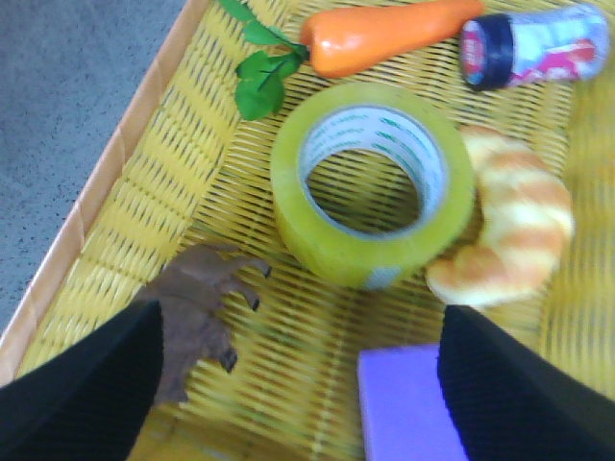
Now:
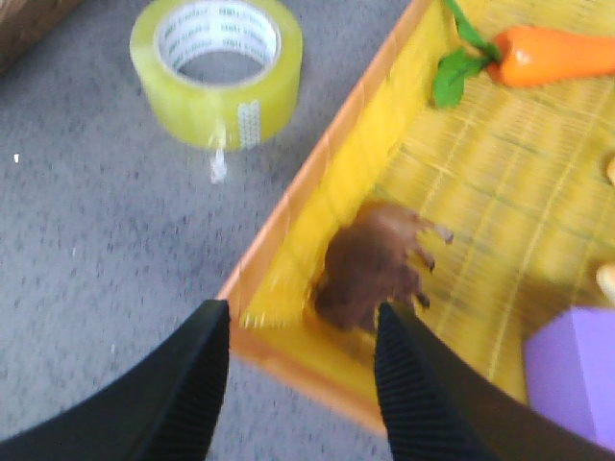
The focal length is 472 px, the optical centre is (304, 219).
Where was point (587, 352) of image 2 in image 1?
[381, 400]
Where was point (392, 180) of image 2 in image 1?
[213, 211]
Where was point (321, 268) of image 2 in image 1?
hidden
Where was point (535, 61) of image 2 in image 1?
[344, 46]
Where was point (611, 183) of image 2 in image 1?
hidden
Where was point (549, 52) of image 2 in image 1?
[359, 35]
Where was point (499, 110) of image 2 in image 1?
hidden
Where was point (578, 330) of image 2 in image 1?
[371, 375]
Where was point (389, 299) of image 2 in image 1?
[197, 364]
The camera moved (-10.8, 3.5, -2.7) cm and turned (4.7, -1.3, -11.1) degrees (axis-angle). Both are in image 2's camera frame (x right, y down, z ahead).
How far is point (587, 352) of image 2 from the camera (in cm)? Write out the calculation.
Match in image 1: (381, 400)
Lens distortion: small
With the camera's turn undone = (381, 400) rotated by (-4.7, 1.3, 11.1) degrees = (353, 460)
Disparity in x = 353 - 587 = -234 px
Pixels from centre = 353 - 304 = 49 px
Depth = (focal length × move right - pixels from centre × move ahead) / disparity = (472 × (-10.8) - 49 × (-2.7)) / (-234) = (-5097.6 - (-132.3)) / (-234) = -4965.3 / (-234) = 21.2 cm
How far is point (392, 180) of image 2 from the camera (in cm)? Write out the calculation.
Match in image 1: (213, 211)
Lens distortion: small
With the camera's turn undone = (213, 211) rotated by (-4.7, 1.3, 11.1) degrees = (223, 233)
Disparity in x = 223 - 392 = -169 px
Pixels from centre = 223 - 304 = -81 px
Depth = (focal length × move right - pixels from centre × move ahead) / disparity = (472 × (-10.8) - (-81) × (-2.7)) / (-169) = (-5097.6 - 218.7) / (-169) = -5316.3 / (-169) = 31.5 cm
